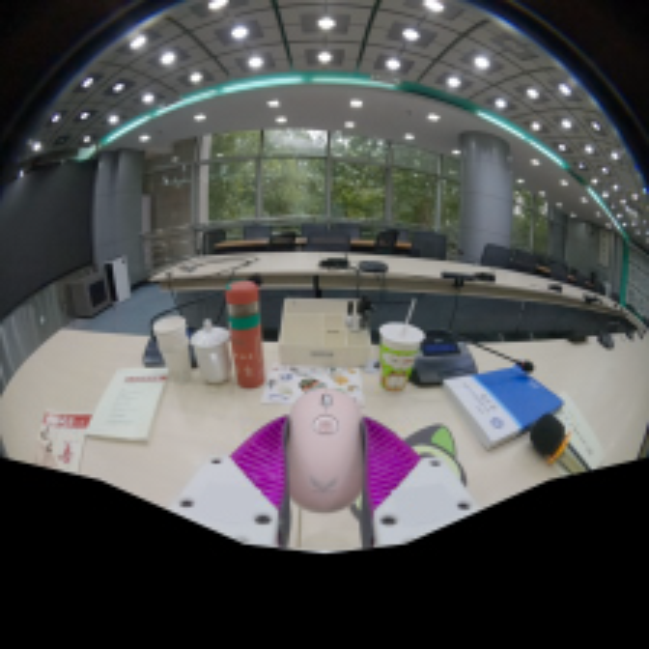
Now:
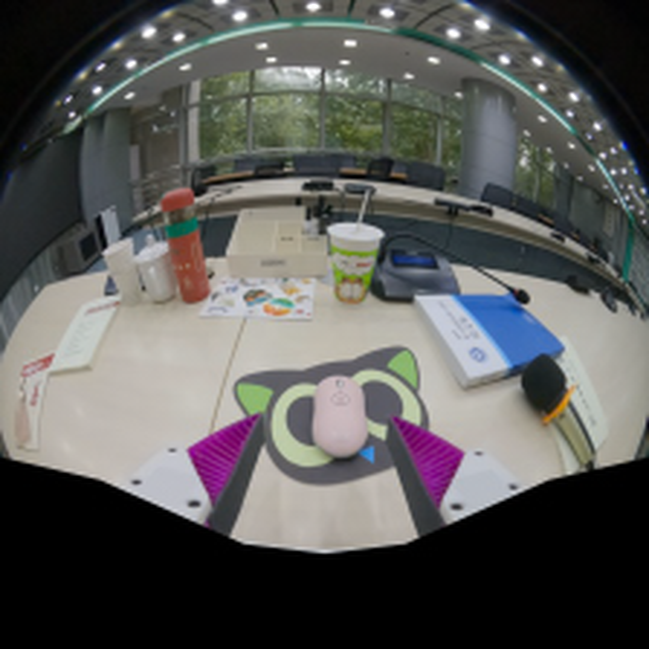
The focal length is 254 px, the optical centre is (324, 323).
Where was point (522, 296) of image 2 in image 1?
[528, 366]
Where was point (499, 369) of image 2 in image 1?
[513, 431]
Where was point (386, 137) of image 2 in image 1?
[388, 203]
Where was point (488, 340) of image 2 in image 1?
[503, 409]
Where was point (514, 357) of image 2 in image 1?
[523, 419]
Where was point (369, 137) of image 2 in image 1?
[369, 201]
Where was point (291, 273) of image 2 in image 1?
[337, 363]
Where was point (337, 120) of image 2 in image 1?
[338, 184]
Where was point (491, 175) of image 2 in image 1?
[489, 235]
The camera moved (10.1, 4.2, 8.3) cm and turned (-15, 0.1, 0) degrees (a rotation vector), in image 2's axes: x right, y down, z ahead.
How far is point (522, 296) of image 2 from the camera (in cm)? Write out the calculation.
In image 1: (528, 366)
Lens distortion: too large to triangulate
Estimated depth ≈ 41.8 cm
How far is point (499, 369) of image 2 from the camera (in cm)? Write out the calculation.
In image 1: (513, 431)
Lens distortion: too large to triangulate
Estimated depth ≈ 30.2 cm
